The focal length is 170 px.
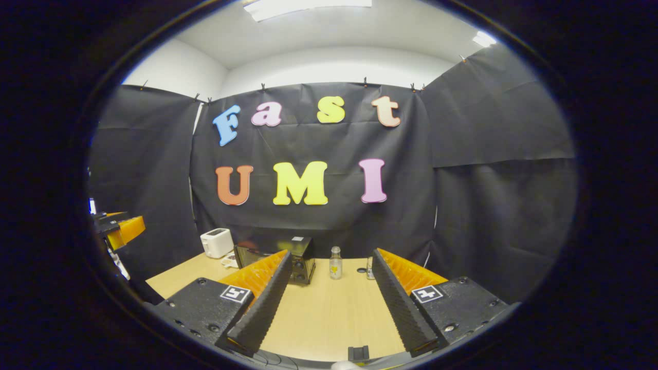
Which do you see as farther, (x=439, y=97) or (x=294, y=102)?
(x=294, y=102)

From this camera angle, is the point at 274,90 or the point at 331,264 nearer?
the point at 331,264

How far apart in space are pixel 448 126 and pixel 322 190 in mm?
917

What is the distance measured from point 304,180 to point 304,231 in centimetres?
36.3

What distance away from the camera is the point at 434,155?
2.887 feet

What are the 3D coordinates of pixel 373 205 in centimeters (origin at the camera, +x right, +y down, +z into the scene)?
(26.9, 11.3, 95.5)

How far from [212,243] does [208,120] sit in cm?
98.1

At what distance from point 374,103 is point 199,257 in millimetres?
1691

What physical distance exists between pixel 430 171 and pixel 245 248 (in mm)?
1164

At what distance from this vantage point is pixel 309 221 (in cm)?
99.1

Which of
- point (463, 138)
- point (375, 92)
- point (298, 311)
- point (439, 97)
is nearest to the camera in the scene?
point (298, 311)

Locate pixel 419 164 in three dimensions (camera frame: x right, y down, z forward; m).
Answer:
(0.580, -0.179, 0.926)

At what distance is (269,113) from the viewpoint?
1.008 meters

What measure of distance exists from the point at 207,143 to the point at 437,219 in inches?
64.59

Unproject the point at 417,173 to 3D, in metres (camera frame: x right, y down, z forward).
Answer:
(0.559, -0.114, 0.926)

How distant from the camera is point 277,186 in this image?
0.989m

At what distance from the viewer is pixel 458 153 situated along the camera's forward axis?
662mm

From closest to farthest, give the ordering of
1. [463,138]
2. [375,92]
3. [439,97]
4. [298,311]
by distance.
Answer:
[298,311], [463,138], [439,97], [375,92]

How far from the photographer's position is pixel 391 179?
950 mm

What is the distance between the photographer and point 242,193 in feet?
3.093

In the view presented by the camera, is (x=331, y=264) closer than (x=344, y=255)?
Yes

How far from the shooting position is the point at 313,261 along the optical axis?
794 mm

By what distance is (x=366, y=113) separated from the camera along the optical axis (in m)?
1.001
